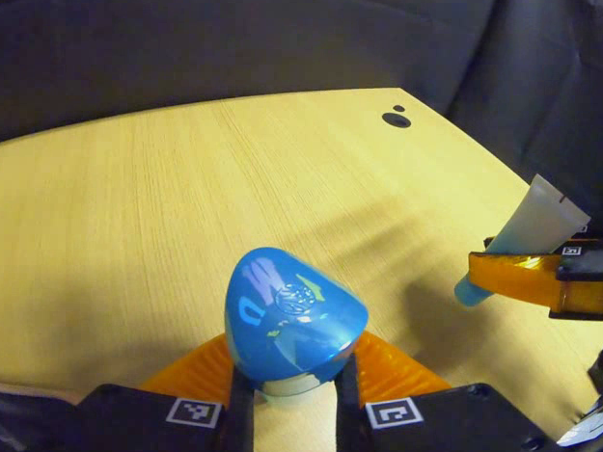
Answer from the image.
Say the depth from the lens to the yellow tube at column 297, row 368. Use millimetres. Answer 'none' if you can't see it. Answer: none
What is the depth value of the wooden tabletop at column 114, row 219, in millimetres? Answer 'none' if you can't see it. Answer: Estimated at 289 mm.
